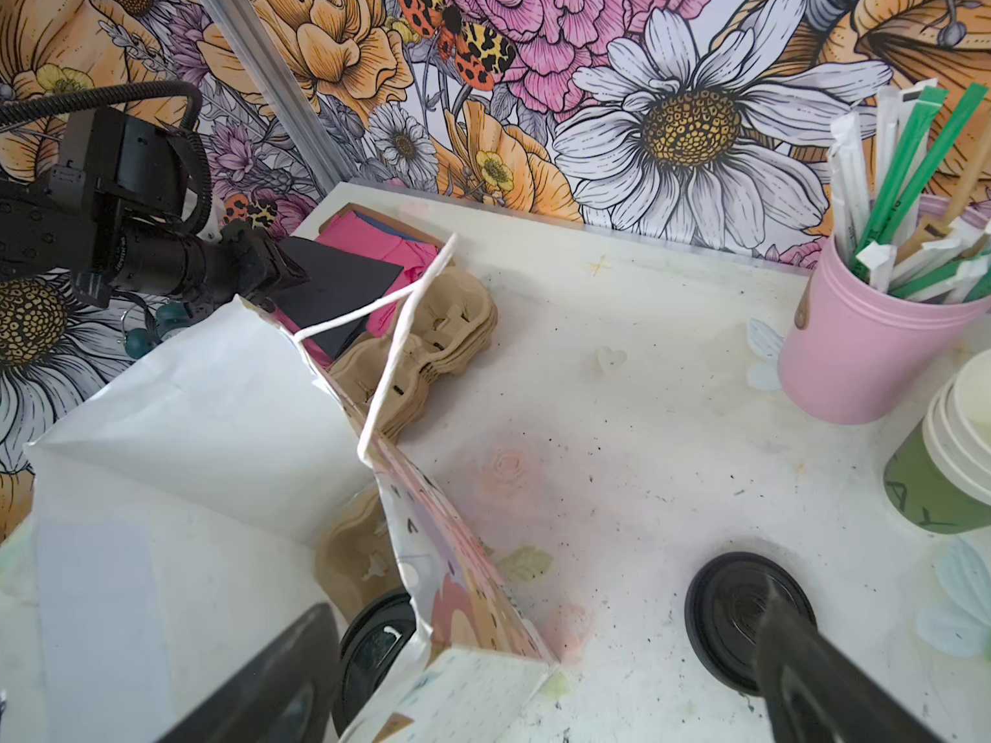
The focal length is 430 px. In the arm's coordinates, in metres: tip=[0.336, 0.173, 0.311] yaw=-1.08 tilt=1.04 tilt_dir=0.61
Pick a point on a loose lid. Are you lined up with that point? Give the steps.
Loose lid: pixel (739, 619)
Spot straight below the gripper: (615, 660)
Offset right in the picture ≈ 0.092 m
Offset up in the picture ≈ 0.022 m
Picture right, in the arm's axes = (cos(yaw), sin(yaw)) = (cos(-1.08), sin(-1.08)) = (0.471, -0.882)
Picture up, in the arm's axes = (-sin(yaw), cos(yaw)) = (0.882, 0.471)
Move = offset right · picture right + offset up · picture up = 0.092 · (0.471, -0.882) + 0.022 · (0.882, 0.471) = (0.063, -0.071) m
New position = tip + move = (0.336, 0.173) + (0.063, -0.071) = (0.399, 0.102) m
Length of the move = √(0.063² + (-0.071)²) = 0.095 m
Lined up (within 0.02 m)? 0.095 ≥ 0.02, so no
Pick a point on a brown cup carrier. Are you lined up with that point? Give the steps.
Brown cup carrier: pixel (355, 557)
Spot straight below the gripper: (615, 660)
Offset right in the picture ≈ -0.215 m
Offset up in the picture ≈ 0.073 m
Picture right, in the arm's axes = (cos(yaw), sin(yaw)) = (cos(-1.08), sin(-1.08)) = (0.471, -0.882)
Picture up, in the arm's axes = (-sin(yaw), cos(yaw)) = (0.882, 0.471)
Move = offset right · picture right + offset up · picture up = -0.215 · (0.471, -0.882) + 0.073 · (0.882, 0.471) = (-0.037, 0.224) m
New position = tip + move = (0.336, 0.173) + (-0.037, 0.224) = (0.299, 0.397) m
Length of the move = √((-0.037)² + 0.224²) = 0.227 m
Lined up (within 0.02 m)? 0.227 ≥ 0.02, so no
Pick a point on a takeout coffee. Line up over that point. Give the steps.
Takeout coffee: pixel (376, 640)
Spot straight below the gripper: (615, 660)
Offset right in the picture ≈ -0.126 m
Offset up in the picture ≈ 0.007 m
Picture right, in the arm's axes = (cos(yaw), sin(yaw)) = (cos(-1.08), sin(-1.08)) = (0.471, -0.882)
Picture up, in the arm's axes = (-sin(yaw), cos(yaw)) = (0.882, 0.471)
Move = offset right · picture right + offset up · picture up = -0.126 · (0.471, -0.882) + 0.007 · (0.882, 0.471) = (-0.053, 0.114) m
New position = tip + move = (0.336, 0.173) + (-0.053, 0.114) = (0.283, 0.287) m
Length of the move = √((-0.053)² + 0.114²) = 0.126 m
Lined up before moving (within 0.02 m)? 0.126 ≥ 0.02, so no
